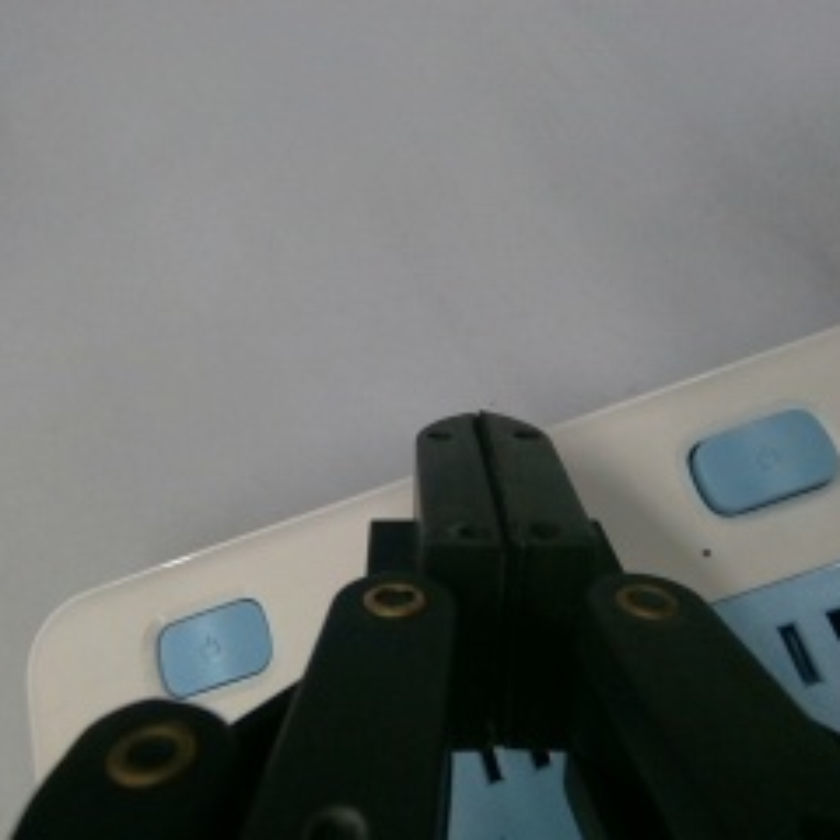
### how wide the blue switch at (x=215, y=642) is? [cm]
roughly 1.1 centimeters

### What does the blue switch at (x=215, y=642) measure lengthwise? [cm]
roughly 1.8 centimeters

